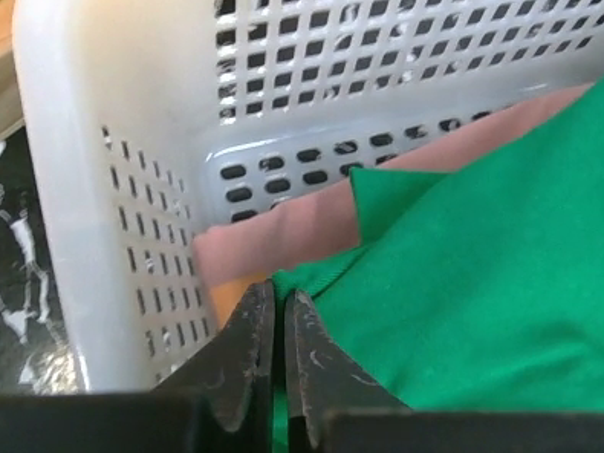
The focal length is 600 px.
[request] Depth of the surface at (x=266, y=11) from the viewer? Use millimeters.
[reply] 179 millimeters
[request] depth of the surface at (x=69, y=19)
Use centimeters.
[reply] 14.2 centimeters
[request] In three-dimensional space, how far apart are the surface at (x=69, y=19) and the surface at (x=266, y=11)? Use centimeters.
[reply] 6.1 centimeters
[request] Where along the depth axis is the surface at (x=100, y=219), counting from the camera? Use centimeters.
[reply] 13.4 centimeters
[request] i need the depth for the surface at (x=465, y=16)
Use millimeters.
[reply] 211 millimeters
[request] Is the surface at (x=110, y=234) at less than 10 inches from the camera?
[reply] yes
